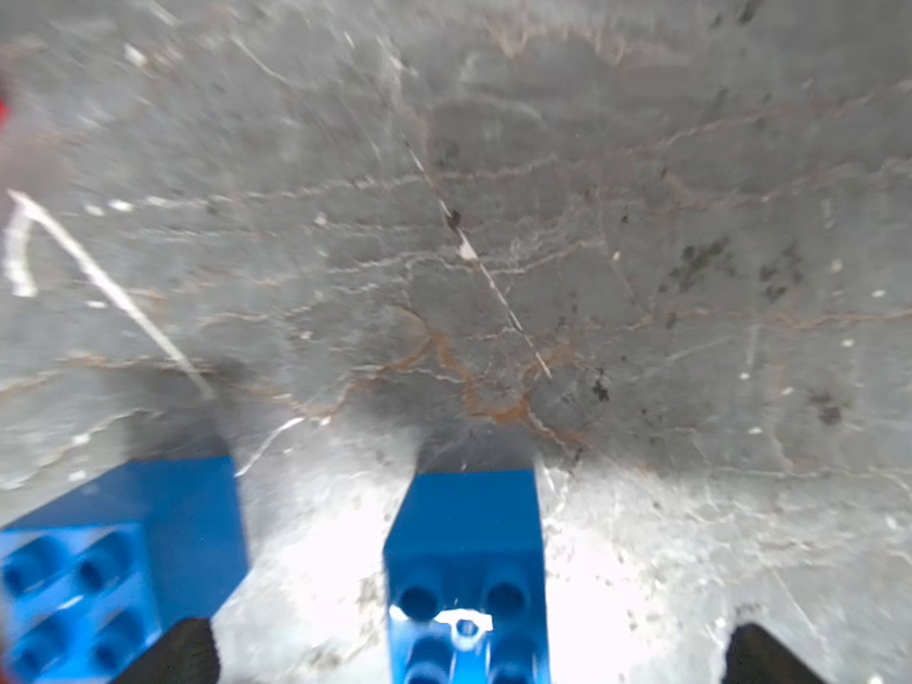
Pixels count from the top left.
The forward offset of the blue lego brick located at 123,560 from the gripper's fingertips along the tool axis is 0.6 in.
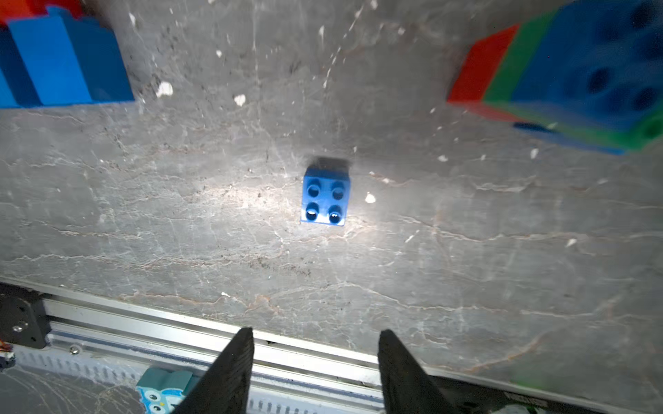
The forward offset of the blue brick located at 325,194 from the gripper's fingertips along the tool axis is 3.2 in.
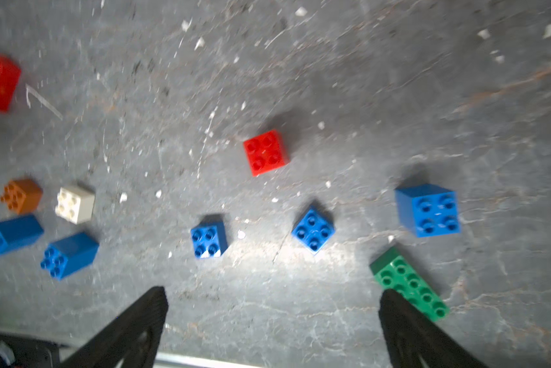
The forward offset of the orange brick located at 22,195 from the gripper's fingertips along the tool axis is 7.1 in.
